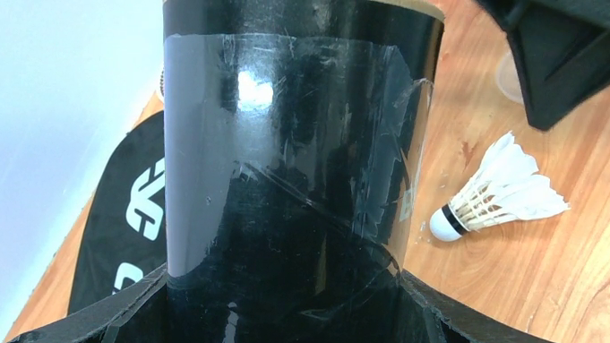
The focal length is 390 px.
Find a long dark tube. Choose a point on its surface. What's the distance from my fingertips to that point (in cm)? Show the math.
Where the fingertips would meet: pixel (281, 264), depth ≈ 14.9 cm
Long dark tube: pixel (292, 180), depth ≈ 8.1 cm
Forward = object depth − fingertip depth = 8.1 − 14.9 = -6.8 cm
Right of the fingertips ≈ 0.3 cm
Down from the fingertips ≈ -2.5 cm
Straight-line distance = √(forward² + right² + down²) = √((-6.8)² + 0.3² + (-2.5)²) = 7.3 cm
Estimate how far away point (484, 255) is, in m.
0.286
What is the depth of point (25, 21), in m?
0.499
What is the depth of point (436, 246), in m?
0.307
